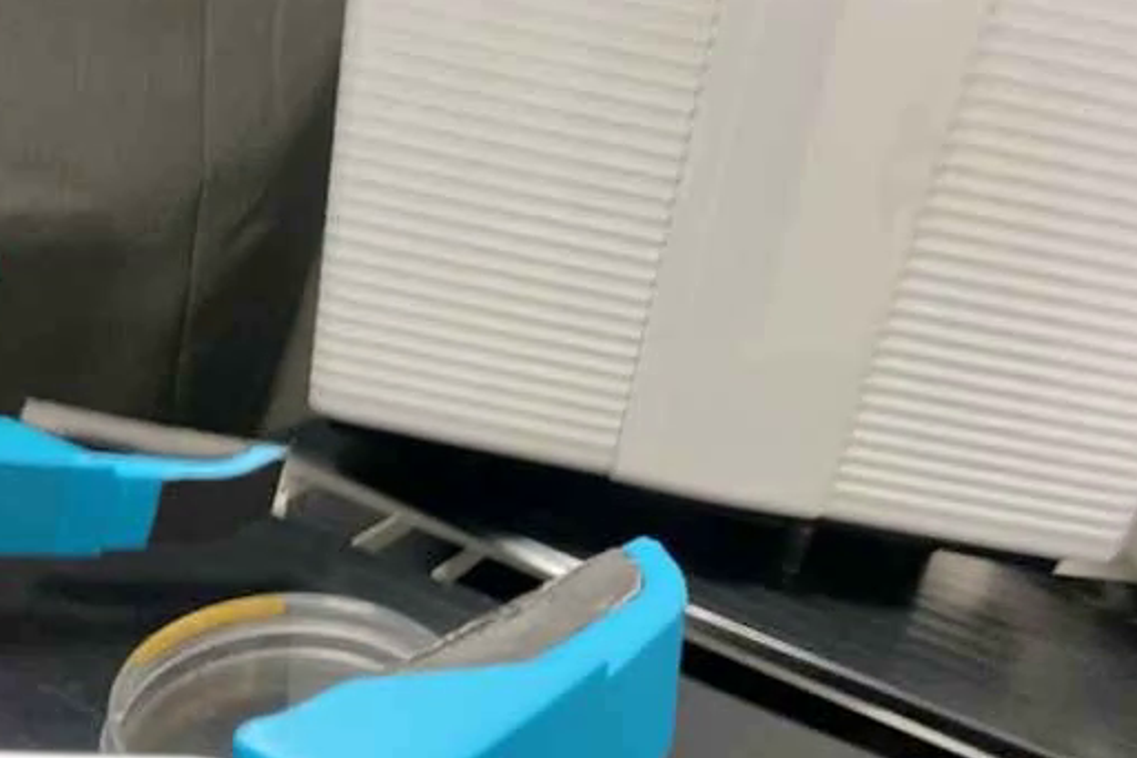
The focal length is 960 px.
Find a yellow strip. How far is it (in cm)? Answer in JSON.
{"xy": [264, 606], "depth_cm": 31.6}
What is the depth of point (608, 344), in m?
0.392
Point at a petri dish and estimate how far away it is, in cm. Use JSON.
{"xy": [244, 657], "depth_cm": 30.0}
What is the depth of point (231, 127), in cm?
70.3
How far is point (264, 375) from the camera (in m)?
0.809
